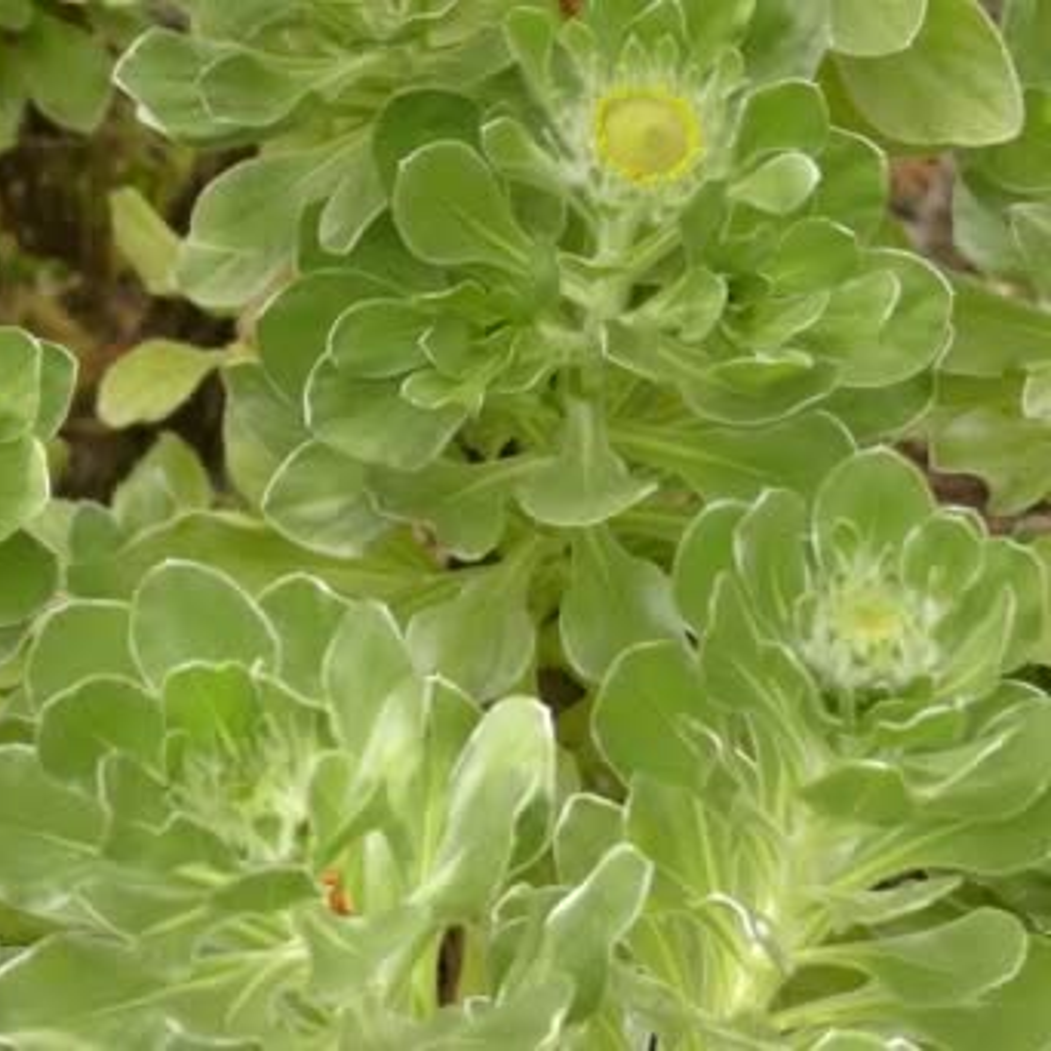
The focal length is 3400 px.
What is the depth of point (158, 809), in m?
0.378
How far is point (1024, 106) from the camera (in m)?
0.476
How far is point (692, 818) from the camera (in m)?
0.412
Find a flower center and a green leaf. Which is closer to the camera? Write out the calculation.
Flower center: at (871, 634), depth ≈ 39.2 cm
Green leaf: at (742, 453), depth ≈ 45.7 cm
Depths: 39.2 < 45.7
Closer: flower center
